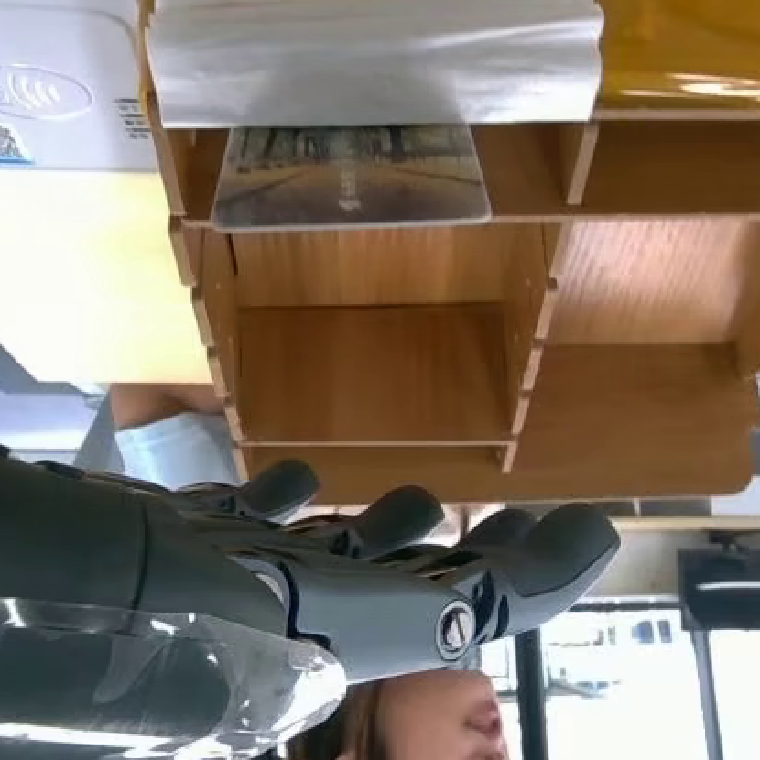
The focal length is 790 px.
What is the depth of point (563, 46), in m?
0.165
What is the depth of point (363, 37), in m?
0.162
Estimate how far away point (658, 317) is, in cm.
30.0
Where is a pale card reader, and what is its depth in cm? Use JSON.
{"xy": [22, 76], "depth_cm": 21.7}
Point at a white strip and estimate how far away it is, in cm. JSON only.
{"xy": [378, 48], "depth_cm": 16.2}
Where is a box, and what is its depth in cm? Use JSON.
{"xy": [630, 262], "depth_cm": 27.8}
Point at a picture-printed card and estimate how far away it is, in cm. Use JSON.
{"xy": [348, 173], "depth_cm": 16.2}
